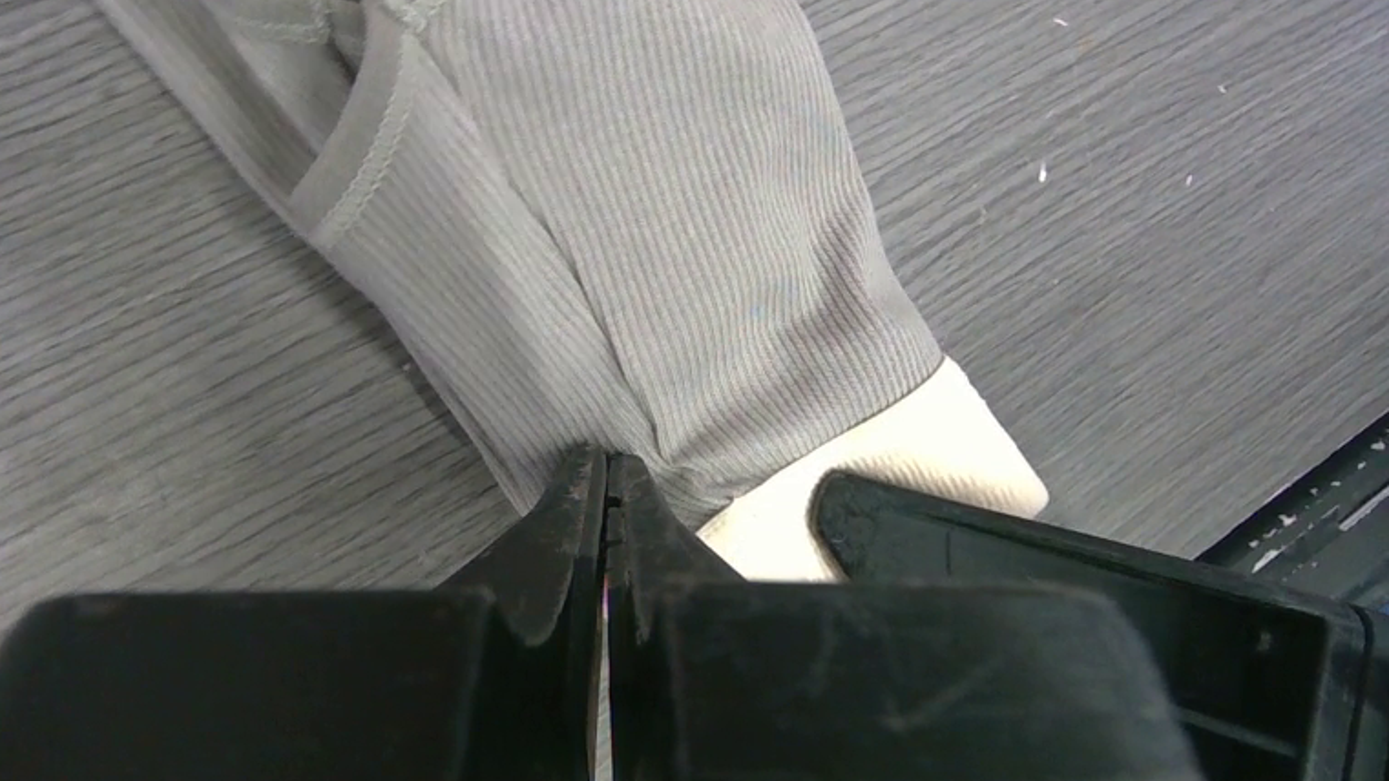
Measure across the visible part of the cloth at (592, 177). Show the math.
Physical span ≈ 8.7 cm
Endpoints: (402, 336), (798, 7)
Span in the image = √((798 − 402)² + (336 − 7)²) = 515 px
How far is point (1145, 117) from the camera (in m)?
0.188
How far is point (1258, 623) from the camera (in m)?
0.120
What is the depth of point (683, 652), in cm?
3.3
